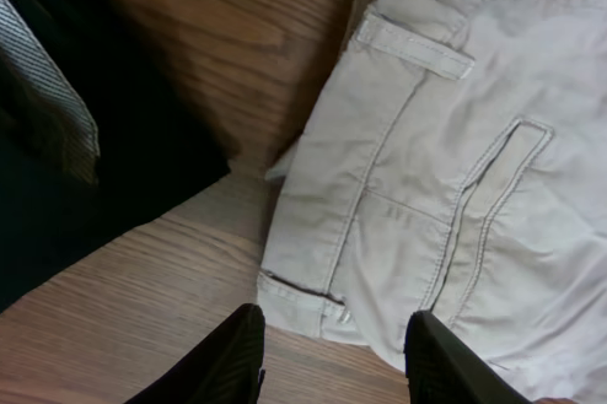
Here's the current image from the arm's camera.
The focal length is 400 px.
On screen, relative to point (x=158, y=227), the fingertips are lower.
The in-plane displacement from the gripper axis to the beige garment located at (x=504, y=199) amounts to 8.8 centimeters to the right and 2.8 centimeters down.
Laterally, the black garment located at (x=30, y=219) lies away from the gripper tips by 13.7 centimeters to the left.
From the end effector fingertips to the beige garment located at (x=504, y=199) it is 14.8 centimeters.
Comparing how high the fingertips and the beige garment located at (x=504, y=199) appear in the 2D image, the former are lower.
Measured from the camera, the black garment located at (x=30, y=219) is 17.6 centimeters away.
